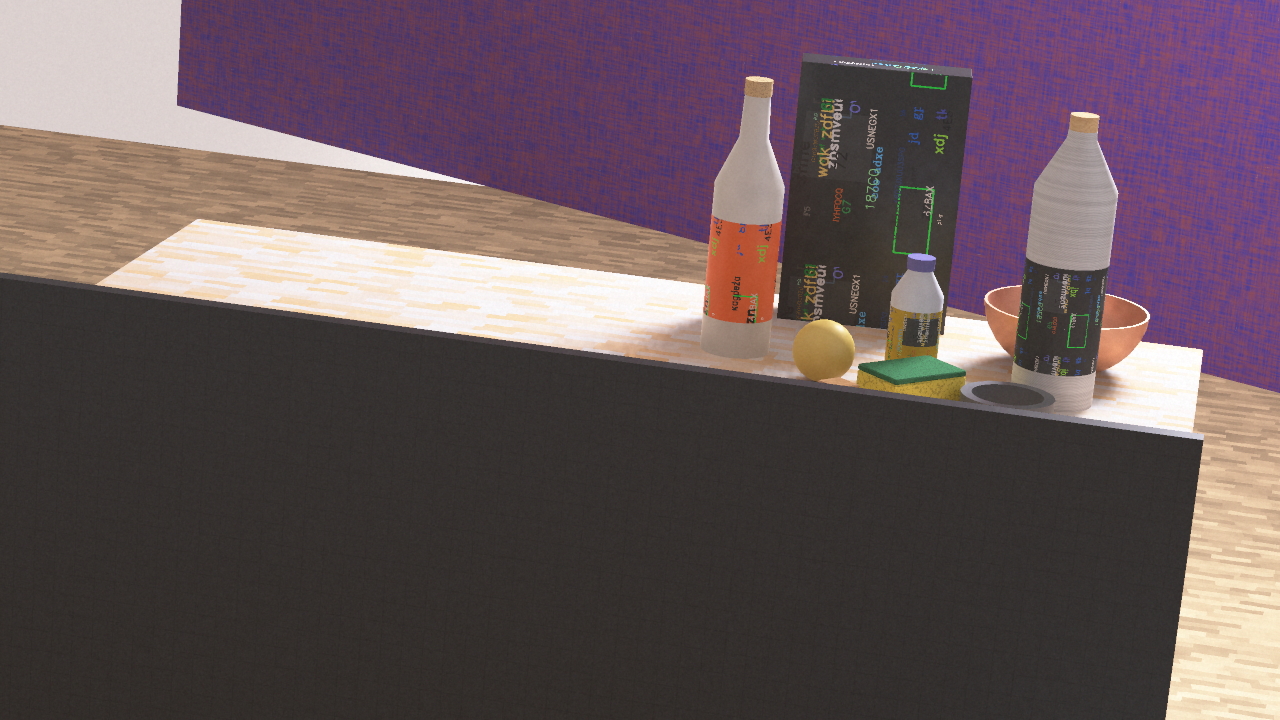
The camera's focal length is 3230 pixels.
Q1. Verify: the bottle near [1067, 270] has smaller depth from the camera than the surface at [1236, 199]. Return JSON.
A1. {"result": true}

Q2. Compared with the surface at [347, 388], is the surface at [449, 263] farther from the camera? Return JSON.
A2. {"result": true}

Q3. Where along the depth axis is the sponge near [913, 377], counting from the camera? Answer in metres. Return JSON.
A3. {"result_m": 3.34}

